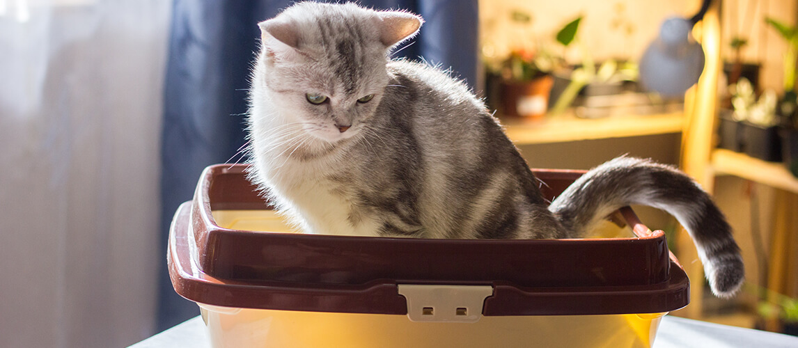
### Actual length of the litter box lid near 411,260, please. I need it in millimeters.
453 mm

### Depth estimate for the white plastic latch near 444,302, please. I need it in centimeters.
79.7 cm

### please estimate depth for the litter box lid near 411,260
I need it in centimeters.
79.4 cm

